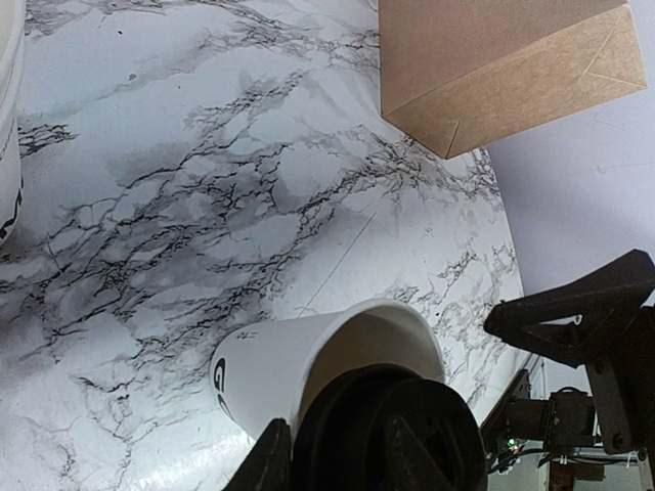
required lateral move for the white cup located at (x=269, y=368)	left
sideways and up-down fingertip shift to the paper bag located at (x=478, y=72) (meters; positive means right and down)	(0.122, -0.123)
